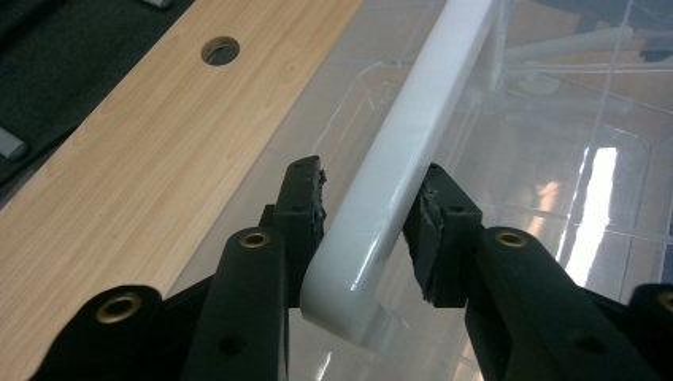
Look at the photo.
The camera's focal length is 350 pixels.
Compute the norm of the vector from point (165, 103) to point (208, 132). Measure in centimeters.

approx. 7.1 cm

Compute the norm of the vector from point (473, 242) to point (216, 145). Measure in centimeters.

approx. 34.8 cm

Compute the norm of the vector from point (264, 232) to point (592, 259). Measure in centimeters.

approx. 35.0 cm

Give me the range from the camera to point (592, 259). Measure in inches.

approx. 12.4 in

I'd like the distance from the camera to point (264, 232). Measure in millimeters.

approx. 80 mm

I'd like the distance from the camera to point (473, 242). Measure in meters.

approx. 0.081 m

